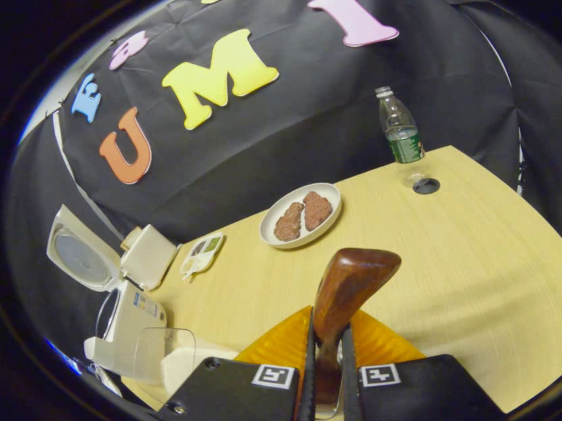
**Distance of point (493, 244) from the lens?**
6.5 inches

**At which pixel can you see a wooden table, and how far away, in inches?**
(465, 279), 6.4 inches

**How far apart, point to point, are point (362, 348) and point (339, 113)?**
23.3 inches

